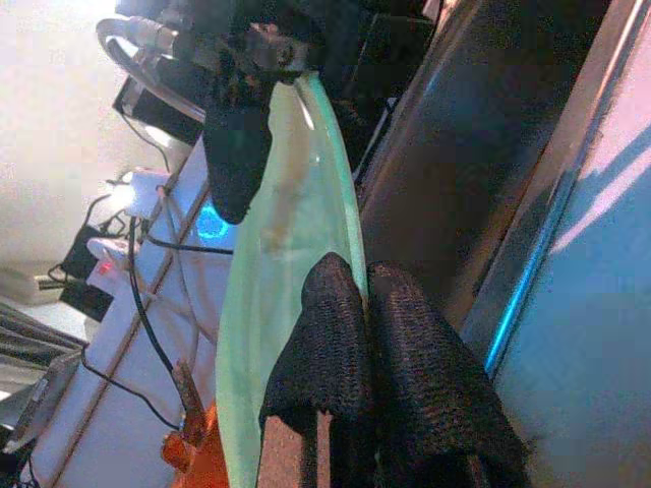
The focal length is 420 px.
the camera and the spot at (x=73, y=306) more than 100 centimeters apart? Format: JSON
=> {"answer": false}
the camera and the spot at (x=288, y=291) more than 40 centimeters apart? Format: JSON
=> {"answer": false}
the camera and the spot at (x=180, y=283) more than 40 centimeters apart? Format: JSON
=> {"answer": true}
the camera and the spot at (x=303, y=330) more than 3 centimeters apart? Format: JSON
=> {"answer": true}
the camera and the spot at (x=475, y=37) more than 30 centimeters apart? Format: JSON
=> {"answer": true}
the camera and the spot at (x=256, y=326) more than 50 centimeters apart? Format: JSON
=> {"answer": false}
